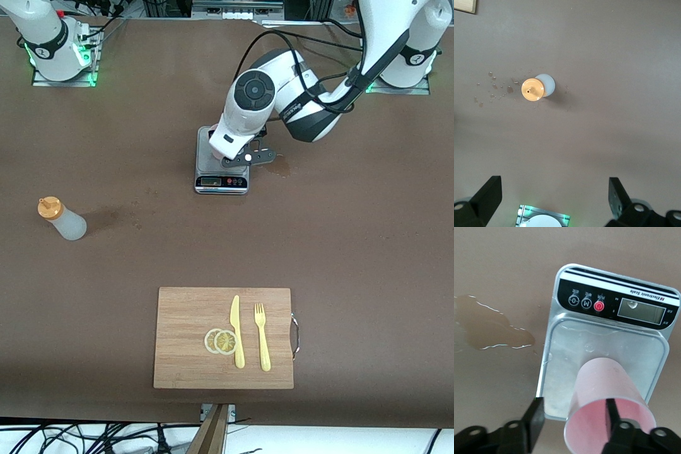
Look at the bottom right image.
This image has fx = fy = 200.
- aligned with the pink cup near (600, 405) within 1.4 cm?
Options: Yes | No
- No
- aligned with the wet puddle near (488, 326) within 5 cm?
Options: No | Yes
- No
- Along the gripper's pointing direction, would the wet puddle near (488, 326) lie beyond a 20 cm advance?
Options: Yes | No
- No
